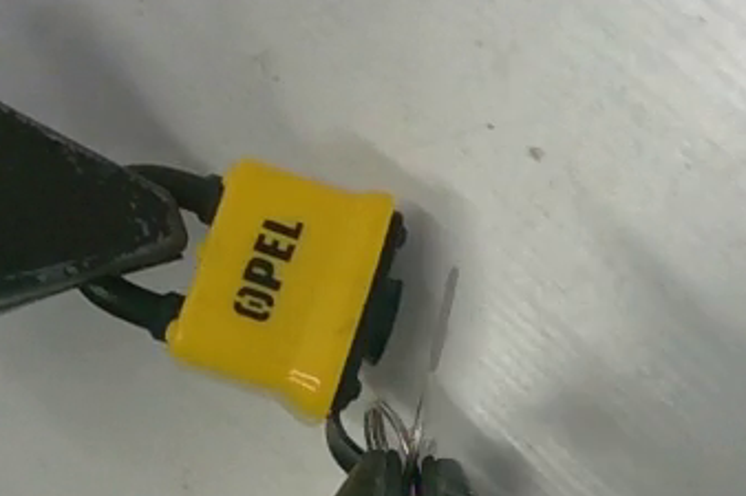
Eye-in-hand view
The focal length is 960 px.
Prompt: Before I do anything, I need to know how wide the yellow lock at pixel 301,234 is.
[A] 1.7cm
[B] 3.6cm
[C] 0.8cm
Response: B

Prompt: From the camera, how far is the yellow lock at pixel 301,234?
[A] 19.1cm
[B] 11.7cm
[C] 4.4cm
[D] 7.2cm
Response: A

